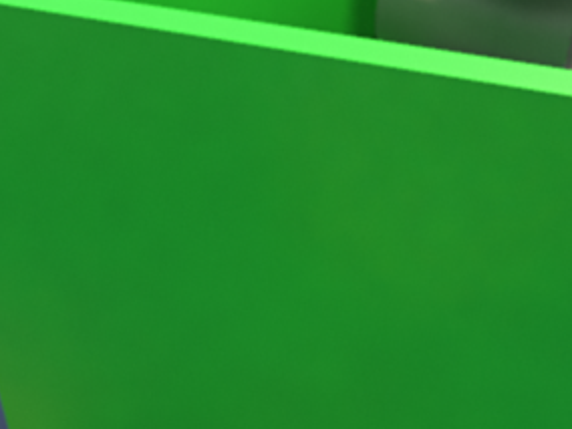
the surface at (45, 421) or the surface at (401, 407) nearer camera:
the surface at (401, 407)
the surface at (144, 55) z distance from camera:
308mm
true distance the surface at (538, 55) to the surface at (315, 21):
131mm
distance from camera to the surface at (510, 264):
298mm
farther object (the surface at (135, 417) | the surface at (315, 21)):
the surface at (315, 21)
measured depth of the surface at (538, 55):
556mm
true distance the surface at (45, 421) to the surface at (401, 407):
149mm
the surface at (135, 417) to the surface at (144, 55) dist:
148mm
